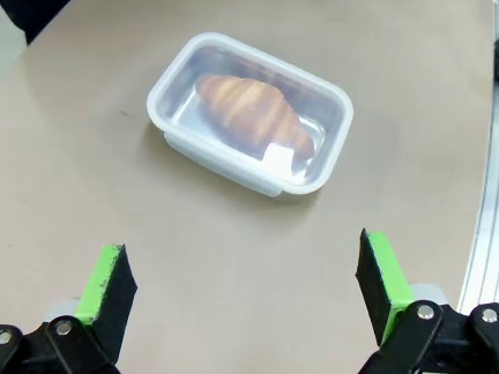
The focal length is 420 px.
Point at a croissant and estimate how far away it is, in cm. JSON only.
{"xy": [252, 113], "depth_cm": 47.4}
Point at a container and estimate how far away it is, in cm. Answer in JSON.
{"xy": [273, 149], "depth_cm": 46.0}
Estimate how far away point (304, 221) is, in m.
0.432
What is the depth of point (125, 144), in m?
0.444
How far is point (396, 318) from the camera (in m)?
0.103
